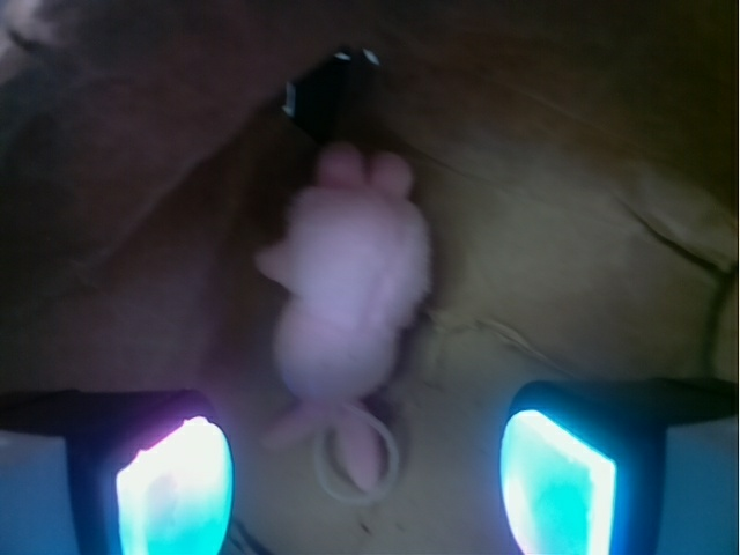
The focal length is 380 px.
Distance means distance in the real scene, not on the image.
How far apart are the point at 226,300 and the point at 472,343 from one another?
84mm

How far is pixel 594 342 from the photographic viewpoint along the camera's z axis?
0.12 meters

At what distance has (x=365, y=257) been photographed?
9.4 centimetres

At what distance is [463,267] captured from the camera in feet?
0.43

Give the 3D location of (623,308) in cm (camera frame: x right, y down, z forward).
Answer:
(8.8, 0.8, 11.8)

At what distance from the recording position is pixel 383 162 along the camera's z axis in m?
0.10

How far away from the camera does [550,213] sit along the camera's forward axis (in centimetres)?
12.7

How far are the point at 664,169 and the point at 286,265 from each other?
0.12 m

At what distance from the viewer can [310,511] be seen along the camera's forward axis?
0.412 ft

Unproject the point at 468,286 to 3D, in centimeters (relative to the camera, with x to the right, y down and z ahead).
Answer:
(4.0, 0.1, 12.9)

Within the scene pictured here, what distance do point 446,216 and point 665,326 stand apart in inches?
3.08

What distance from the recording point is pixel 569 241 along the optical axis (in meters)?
0.12

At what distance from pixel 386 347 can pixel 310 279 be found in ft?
0.09

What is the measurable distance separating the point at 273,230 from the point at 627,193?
11.9 centimetres

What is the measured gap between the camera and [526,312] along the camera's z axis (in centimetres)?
12.4

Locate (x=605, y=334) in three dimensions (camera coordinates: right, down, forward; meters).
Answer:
(0.081, 0.017, 0.118)

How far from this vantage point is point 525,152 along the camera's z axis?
4.88 inches

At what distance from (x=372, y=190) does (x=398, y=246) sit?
0.02 metres
